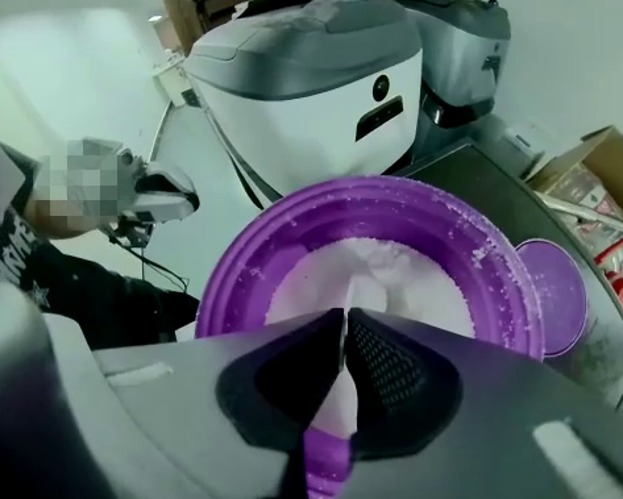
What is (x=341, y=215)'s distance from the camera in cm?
13.1

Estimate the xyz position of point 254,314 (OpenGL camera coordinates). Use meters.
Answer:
(-0.039, -0.044, -0.137)

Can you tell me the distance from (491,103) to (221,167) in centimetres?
212.9

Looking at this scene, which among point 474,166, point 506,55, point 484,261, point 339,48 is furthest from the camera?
point 506,55

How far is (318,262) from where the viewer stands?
15.5cm

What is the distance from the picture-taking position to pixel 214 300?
0.108m

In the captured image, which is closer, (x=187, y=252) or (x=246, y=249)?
(x=246, y=249)

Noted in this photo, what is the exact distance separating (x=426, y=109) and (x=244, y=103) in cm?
74.8

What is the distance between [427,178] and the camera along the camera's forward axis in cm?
27.0

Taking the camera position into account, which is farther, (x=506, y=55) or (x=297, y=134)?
(x=506, y=55)

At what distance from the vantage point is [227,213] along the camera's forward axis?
152.5cm

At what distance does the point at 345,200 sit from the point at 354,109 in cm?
29.1

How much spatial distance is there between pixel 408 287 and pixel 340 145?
31.4 centimetres

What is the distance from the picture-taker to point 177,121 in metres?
2.672

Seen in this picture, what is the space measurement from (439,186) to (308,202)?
0.258 meters

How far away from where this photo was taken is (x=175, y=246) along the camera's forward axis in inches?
60.80

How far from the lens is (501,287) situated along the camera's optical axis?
0.257 feet

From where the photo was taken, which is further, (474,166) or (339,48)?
(474,166)

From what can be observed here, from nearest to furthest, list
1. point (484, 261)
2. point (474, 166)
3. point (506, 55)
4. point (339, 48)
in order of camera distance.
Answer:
1. point (484, 261)
2. point (339, 48)
3. point (474, 166)
4. point (506, 55)

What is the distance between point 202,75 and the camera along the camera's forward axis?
0.278m

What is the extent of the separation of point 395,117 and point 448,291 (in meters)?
0.426

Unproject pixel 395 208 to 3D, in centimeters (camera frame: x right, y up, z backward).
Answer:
(5.3, 2.5, -11.6)

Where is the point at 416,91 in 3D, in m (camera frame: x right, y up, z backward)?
(0.253, 0.394, -0.353)
